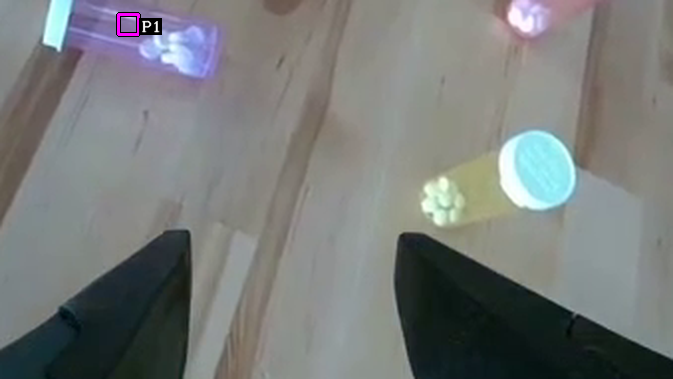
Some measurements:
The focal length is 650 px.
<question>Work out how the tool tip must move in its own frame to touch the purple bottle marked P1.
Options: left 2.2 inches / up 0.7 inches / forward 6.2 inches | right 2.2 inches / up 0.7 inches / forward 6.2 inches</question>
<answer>left 2.2 inches / up 0.7 inches / forward 6.2 inches</answer>
